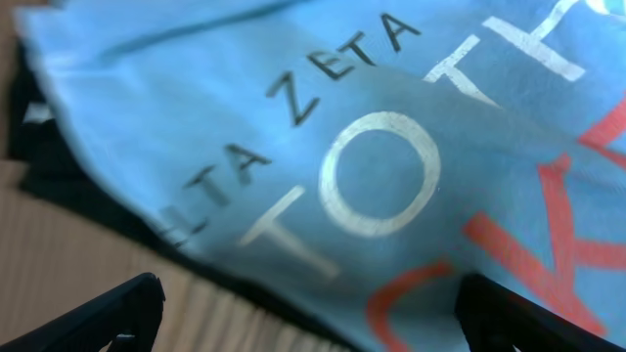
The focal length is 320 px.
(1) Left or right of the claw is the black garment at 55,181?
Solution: left
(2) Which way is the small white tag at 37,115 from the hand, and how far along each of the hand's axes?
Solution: 5.4 in to the left, 1.3 in up, 3.2 in forward
